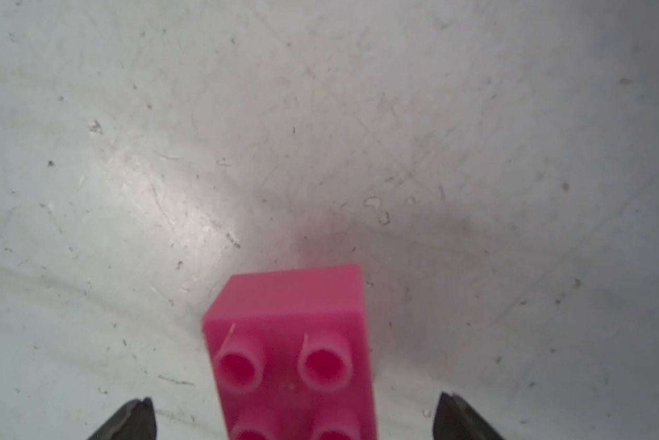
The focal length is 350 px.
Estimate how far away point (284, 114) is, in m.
0.09
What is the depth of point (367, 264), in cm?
10.0
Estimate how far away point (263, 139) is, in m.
0.10
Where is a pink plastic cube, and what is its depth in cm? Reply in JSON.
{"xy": [285, 322], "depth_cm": 6.8}
